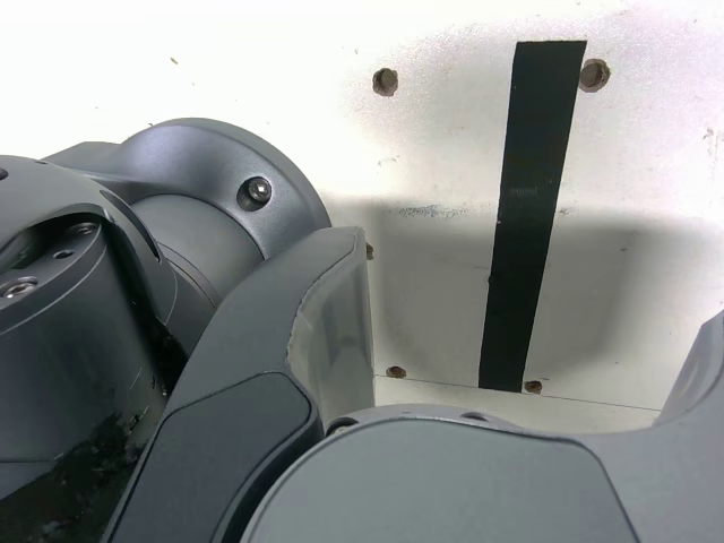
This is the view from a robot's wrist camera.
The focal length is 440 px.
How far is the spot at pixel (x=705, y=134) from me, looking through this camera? Somewhere near 13.6 cm.
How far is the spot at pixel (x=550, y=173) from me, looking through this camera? Somewhere near 15.2 cm.
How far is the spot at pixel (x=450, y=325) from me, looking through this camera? Somewhere near 19.8 cm.
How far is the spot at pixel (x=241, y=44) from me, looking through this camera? Somewhere near 15.1 cm.
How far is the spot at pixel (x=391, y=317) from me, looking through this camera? Somewhere near 20.2 cm.
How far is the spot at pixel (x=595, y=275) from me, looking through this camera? Somewhere near 16.9 cm.
